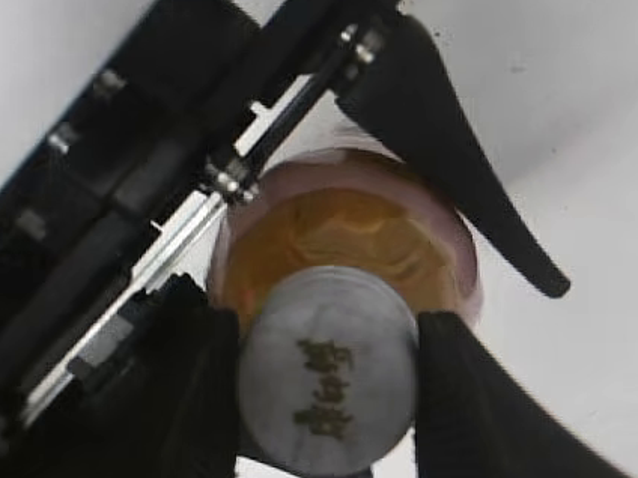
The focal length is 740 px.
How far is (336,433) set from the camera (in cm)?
11.0

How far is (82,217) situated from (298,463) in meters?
0.062

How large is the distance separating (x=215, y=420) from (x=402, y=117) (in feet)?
0.246

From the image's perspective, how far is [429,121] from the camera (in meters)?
0.148

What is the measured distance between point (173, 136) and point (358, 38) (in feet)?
0.148

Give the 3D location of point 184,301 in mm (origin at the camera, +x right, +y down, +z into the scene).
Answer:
(-33, 15, 181)

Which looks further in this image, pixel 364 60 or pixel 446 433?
pixel 364 60

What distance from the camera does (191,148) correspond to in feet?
0.418

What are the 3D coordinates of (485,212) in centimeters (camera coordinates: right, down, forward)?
(3.6, -0.6, 15.9)

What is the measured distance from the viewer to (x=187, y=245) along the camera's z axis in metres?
0.170

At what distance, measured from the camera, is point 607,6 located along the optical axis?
0.300 m

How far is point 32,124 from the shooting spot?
0.263ft

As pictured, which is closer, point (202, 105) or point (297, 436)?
point (297, 436)

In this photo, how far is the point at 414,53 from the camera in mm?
143

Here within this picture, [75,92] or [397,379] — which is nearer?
[75,92]

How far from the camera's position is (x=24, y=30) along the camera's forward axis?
76 millimetres

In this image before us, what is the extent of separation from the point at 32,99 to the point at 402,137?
8.4 cm

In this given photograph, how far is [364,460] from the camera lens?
0.111 metres

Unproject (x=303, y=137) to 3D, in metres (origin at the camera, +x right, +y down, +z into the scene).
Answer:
(-0.007, -0.044, 0.318)

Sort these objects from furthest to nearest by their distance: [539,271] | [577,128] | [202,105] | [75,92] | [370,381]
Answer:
1. [577,128]
2. [539,271]
3. [202,105]
4. [370,381]
5. [75,92]

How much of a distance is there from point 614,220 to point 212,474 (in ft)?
0.866

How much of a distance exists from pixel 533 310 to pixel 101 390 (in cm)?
21.8

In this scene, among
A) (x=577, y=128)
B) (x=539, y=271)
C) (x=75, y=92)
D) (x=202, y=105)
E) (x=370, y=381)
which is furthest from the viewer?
(x=577, y=128)
